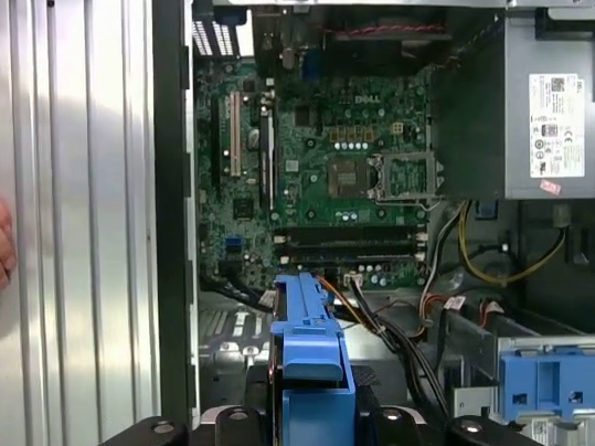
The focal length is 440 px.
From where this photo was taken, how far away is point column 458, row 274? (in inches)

19.1 inches or so.

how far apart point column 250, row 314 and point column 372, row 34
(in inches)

Straight line: 11.0 inches.

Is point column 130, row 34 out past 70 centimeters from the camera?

no

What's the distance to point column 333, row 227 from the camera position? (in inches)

About 18.2 inches from the camera.

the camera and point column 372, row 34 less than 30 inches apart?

yes

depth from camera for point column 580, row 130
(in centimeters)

33.7 centimeters or so.

